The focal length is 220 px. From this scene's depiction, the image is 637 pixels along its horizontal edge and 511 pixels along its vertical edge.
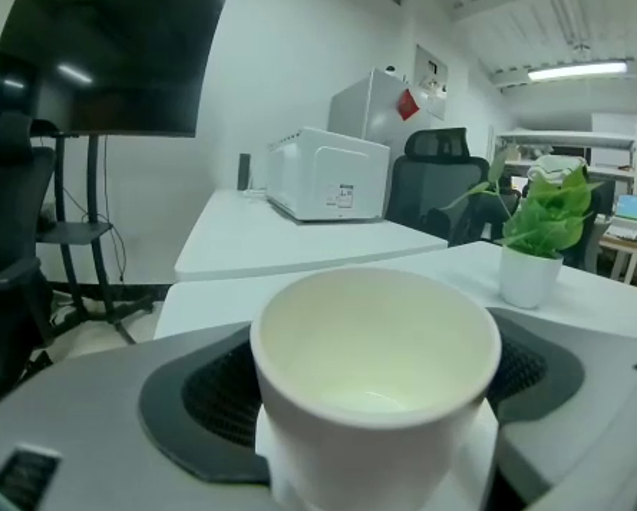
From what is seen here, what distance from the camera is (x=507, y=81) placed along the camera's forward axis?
1.675m

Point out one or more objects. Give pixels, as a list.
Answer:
- white cup (375,379)

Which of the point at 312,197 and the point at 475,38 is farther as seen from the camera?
the point at 475,38

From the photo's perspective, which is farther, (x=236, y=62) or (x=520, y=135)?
(x=520, y=135)

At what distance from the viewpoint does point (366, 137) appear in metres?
0.959

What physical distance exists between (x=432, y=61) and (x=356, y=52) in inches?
28.74

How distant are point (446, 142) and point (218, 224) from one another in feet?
3.090

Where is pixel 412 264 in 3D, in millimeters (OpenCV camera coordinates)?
(178, 22, 391)

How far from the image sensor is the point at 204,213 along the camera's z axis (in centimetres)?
62.6

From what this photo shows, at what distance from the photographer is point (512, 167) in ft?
7.338

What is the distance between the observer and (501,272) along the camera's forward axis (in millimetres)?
253

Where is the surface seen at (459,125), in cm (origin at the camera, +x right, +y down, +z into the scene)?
(140.3, -130.0, 161.5)

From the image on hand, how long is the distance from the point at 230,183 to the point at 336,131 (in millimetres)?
749

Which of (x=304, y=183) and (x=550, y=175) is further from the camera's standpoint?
(x=550, y=175)

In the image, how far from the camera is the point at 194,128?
0.717 metres

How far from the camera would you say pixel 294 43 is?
1060 mm

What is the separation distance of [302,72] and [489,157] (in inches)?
111.02

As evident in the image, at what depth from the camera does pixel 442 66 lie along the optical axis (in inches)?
50.43
